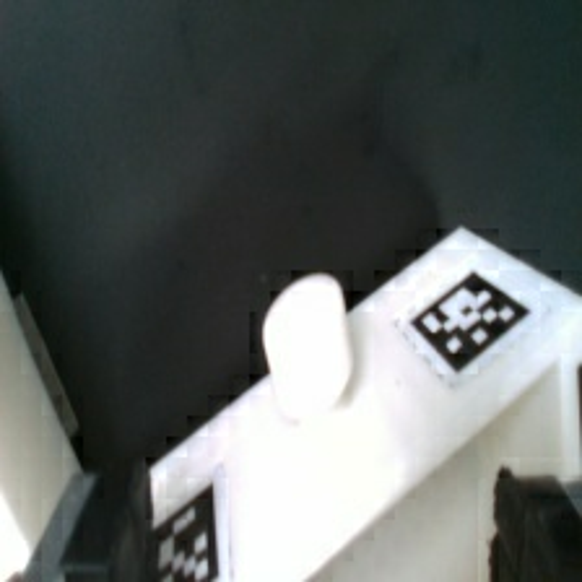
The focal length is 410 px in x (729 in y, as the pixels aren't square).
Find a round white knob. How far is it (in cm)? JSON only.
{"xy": [305, 336], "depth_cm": 9.5}
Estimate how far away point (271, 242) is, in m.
0.119
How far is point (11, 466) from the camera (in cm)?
9.0
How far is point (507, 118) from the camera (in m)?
0.133
